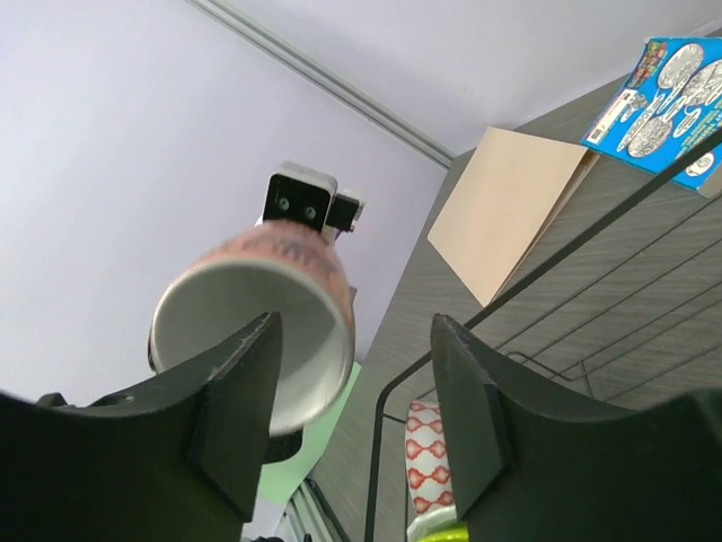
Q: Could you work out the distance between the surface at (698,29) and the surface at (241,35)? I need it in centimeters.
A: 71.7 cm
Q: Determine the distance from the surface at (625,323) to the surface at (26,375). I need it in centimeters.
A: 84.6 cm
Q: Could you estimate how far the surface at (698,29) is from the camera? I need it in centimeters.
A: 47.4 cm
